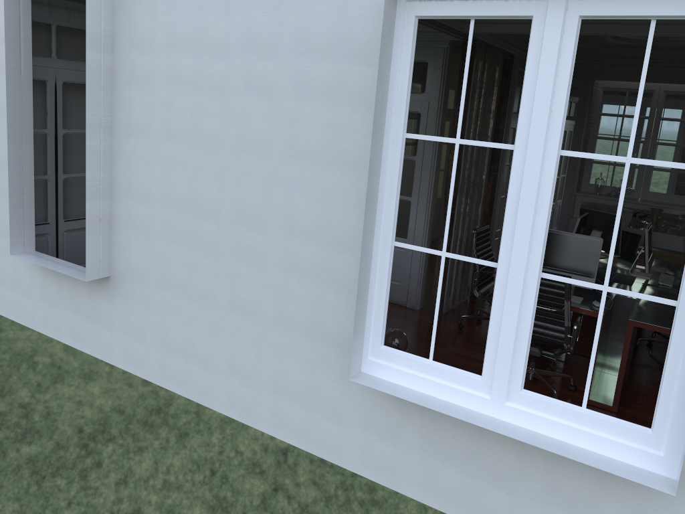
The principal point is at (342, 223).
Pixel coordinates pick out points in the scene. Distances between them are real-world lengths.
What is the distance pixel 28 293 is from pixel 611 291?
14.9 feet

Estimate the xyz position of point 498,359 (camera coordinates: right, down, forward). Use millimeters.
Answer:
(727, 631, 2767)

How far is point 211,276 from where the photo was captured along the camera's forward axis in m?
3.86

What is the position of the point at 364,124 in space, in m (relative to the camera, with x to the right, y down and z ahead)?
(0.12, -0.52, 3.13)

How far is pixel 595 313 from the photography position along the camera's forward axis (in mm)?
4404

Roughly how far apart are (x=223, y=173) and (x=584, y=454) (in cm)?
249

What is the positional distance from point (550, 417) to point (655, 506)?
58 cm

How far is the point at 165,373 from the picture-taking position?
421 centimetres

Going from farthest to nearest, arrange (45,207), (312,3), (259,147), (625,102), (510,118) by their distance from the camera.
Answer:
(625,102) → (510,118) → (45,207) → (259,147) → (312,3)

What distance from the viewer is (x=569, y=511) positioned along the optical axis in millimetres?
2816

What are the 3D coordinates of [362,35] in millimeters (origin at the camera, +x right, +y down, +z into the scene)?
(102, -980, 3076)

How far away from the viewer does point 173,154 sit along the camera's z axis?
3.90 meters

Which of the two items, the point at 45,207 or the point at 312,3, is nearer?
the point at 312,3

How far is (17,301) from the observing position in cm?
511

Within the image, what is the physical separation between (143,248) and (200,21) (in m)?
1.60

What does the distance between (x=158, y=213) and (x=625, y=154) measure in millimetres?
6281

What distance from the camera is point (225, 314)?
384 centimetres

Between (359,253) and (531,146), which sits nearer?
(531,146)

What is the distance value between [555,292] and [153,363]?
9.68 feet

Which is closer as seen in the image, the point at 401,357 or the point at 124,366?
the point at 401,357

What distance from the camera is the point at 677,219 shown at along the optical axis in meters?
7.27

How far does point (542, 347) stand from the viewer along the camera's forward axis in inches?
220

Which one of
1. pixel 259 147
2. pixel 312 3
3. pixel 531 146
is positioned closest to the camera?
pixel 531 146
